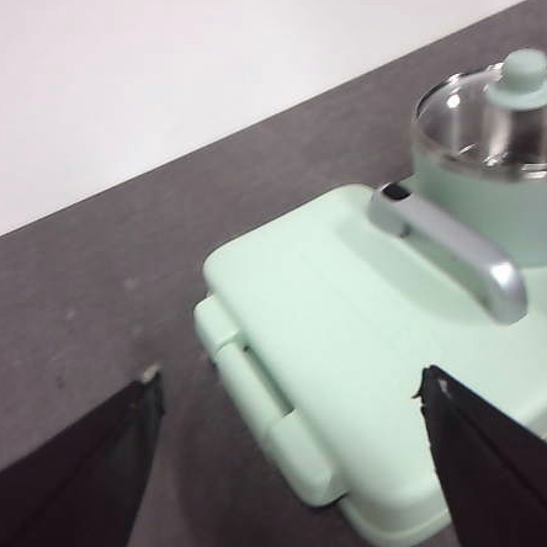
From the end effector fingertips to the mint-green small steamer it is 31.3 cm.
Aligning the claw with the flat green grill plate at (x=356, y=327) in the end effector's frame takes 4.3 cm right and 10.8 cm down.
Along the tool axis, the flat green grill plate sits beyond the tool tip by 23.0 cm.
